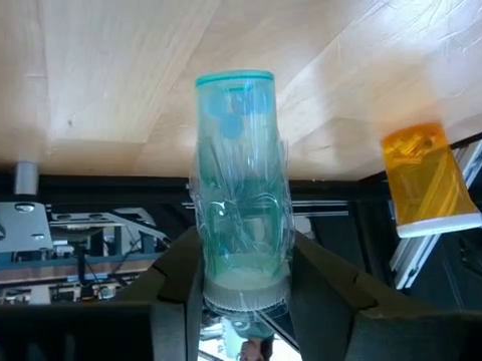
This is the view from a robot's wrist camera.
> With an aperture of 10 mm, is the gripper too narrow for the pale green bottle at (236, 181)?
Yep.
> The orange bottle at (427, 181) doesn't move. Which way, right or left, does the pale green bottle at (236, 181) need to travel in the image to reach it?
Right.
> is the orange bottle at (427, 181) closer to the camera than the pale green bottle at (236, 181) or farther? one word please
Farther.
